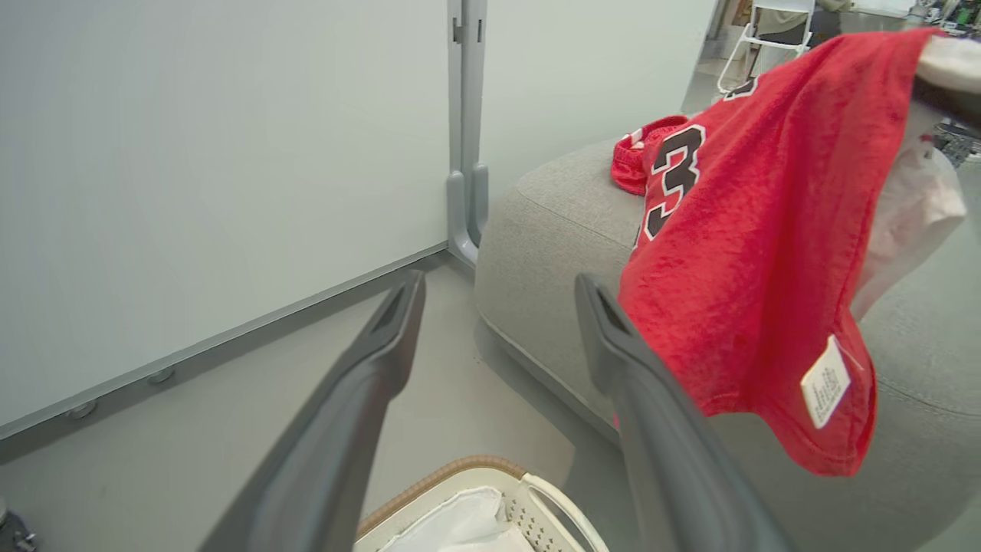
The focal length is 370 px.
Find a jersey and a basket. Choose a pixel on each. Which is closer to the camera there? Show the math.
Jersey: at (768, 171), depth ≈ 19.3 cm
Basket: at (471, 472), depth ≈ 37.5 cm
Depths: 19.3 < 37.5
Closer to the camera: jersey
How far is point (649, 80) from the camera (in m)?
1.078
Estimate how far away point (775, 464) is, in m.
0.317
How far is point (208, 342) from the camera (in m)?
0.565
